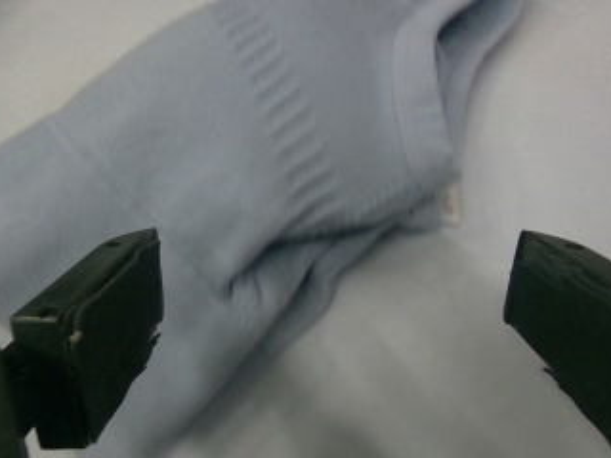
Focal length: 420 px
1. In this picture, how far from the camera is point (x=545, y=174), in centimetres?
17.8cm
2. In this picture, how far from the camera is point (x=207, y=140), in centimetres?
15.8cm
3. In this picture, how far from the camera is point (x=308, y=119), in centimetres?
15.6cm
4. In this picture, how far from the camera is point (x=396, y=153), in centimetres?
15.8cm
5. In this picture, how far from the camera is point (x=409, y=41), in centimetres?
16.8cm
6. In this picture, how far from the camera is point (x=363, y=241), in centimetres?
16.3cm
